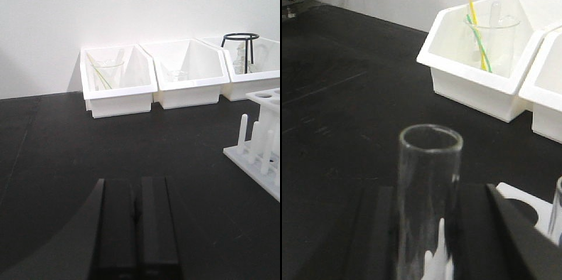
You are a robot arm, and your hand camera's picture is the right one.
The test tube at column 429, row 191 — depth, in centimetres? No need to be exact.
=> 10 centimetres
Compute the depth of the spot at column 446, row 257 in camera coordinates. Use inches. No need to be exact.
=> 4 inches
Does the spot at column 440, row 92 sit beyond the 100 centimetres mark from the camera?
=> no
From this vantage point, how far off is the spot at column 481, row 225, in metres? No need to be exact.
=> 0.09 metres
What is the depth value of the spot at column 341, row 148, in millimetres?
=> 450 millimetres
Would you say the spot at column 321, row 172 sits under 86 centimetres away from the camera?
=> yes
